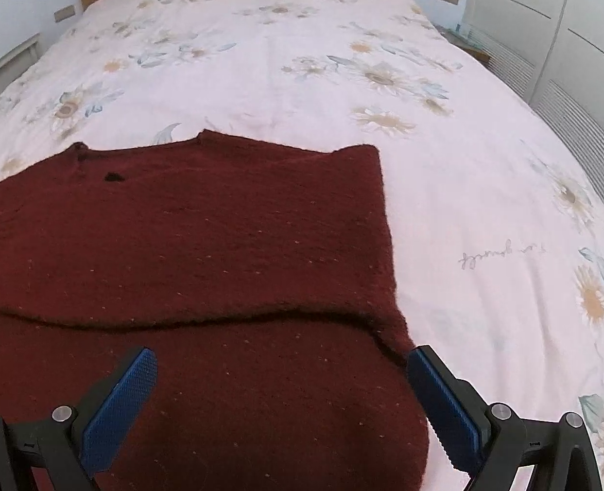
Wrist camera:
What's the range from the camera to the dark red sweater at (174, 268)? 0.206m.
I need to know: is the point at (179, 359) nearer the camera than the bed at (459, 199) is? Yes.
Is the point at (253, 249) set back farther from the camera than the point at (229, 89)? No.
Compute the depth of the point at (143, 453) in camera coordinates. 0.134m.
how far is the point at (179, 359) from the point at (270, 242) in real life 0.106m.
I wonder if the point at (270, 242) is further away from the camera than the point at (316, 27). No.
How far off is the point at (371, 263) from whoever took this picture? 0.210m.
